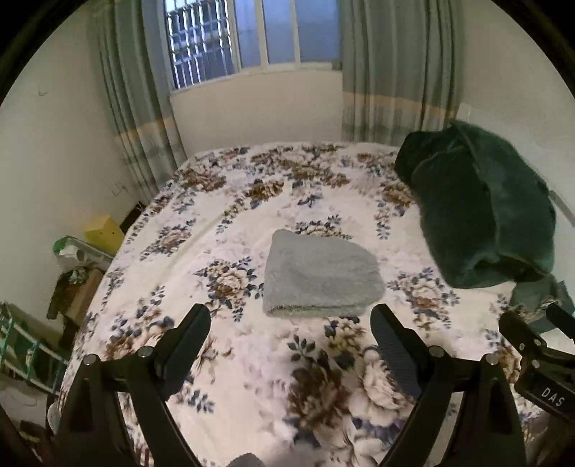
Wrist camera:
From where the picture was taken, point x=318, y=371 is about 435mm away.
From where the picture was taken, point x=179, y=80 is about 1310mm away.
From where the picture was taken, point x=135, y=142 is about 1366mm away.
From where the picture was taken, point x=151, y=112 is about 1207mm away.
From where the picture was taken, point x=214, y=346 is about 484mm away.
